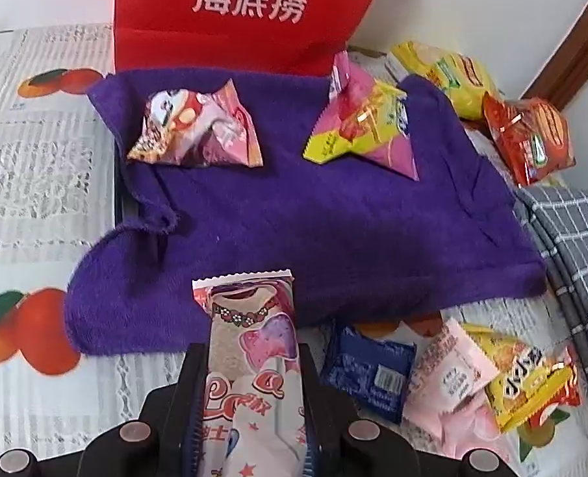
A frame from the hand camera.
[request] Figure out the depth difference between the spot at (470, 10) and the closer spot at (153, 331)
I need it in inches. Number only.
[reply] 10.9
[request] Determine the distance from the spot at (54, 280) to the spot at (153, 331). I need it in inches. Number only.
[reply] 3.0
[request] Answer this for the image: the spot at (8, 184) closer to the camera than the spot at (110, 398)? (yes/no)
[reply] no
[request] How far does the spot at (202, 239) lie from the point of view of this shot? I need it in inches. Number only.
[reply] 9.9
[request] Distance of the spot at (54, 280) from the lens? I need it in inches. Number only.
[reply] 8.1
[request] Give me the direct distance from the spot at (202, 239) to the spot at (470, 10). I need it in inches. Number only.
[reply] 20.0
